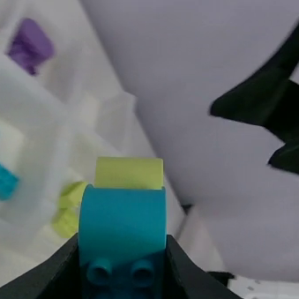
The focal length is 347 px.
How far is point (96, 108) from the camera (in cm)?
63.6
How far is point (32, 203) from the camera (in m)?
0.412
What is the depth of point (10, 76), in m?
0.399
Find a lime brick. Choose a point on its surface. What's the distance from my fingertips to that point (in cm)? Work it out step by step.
Where the fingertips would meet: pixel (123, 238), depth ≈ 14.9 cm
Lime brick: pixel (130, 171), depth ≈ 15.0 cm
Forward = object depth − fingertip depth = 15.0 − 14.9 = 0.1 cm
Right of the fingertips ≈ 0.3 cm
Down from the fingertips ≈ -2.9 cm
Distance = √(forward² + right² + down²) = √(0.1² + 0.3² + (-2.9)²) = 2.9 cm
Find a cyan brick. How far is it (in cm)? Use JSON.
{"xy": [122, 265], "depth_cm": 12.5}
